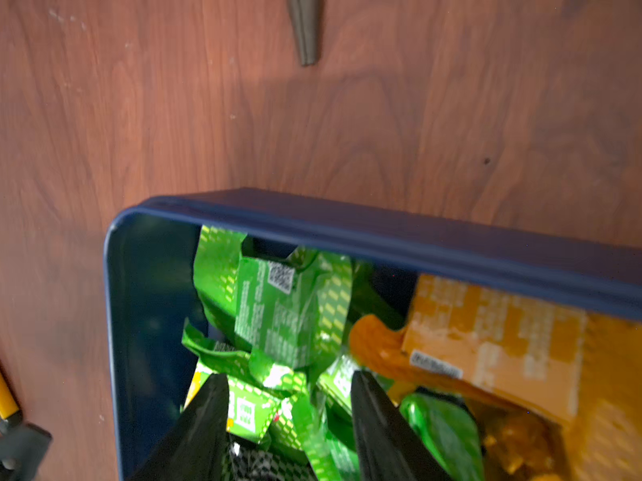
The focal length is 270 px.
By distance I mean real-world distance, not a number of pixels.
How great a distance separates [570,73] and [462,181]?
4.0 cm

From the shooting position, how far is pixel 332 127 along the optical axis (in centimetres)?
11.2

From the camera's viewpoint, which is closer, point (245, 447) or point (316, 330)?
point (316, 330)

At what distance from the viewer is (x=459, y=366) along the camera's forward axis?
75mm

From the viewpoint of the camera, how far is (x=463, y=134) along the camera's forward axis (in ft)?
0.332

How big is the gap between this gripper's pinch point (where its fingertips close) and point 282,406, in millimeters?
33

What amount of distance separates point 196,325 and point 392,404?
103 mm

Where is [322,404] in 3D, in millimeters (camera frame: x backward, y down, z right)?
(-113, 63, 0)

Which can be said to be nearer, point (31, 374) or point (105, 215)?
point (105, 215)

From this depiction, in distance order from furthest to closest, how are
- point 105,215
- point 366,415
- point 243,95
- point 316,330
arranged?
point 105,215, point 243,95, point 316,330, point 366,415

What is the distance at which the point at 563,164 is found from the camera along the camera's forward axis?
9.6cm

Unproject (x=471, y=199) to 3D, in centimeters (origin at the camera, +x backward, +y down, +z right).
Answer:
(-10.5, -1.4, 5.4)

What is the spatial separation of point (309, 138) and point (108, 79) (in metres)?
0.124

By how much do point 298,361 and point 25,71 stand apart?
9.54 inches

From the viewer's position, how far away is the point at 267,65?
114 mm

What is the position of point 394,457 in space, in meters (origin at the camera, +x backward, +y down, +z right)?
(-0.060, 0.043, 0.015)

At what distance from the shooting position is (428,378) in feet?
0.253

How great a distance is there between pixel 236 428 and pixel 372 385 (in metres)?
0.083

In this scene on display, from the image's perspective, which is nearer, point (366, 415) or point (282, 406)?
point (366, 415)

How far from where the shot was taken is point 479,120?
99 mm

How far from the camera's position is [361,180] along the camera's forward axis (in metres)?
0.114

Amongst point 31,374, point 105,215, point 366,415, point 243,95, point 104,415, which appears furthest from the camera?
point 31,374

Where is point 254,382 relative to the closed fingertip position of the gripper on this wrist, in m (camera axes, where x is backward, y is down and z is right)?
(-0.023, 0.009, -0.021)

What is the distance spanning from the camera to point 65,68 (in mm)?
147

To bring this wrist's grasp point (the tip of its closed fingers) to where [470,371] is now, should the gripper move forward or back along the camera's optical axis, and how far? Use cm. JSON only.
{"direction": "back", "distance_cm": 2.1}

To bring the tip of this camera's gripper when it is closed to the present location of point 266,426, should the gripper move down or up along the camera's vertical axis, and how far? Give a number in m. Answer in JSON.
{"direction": "down", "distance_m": 0.032}

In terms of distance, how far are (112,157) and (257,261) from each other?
0.402 ft
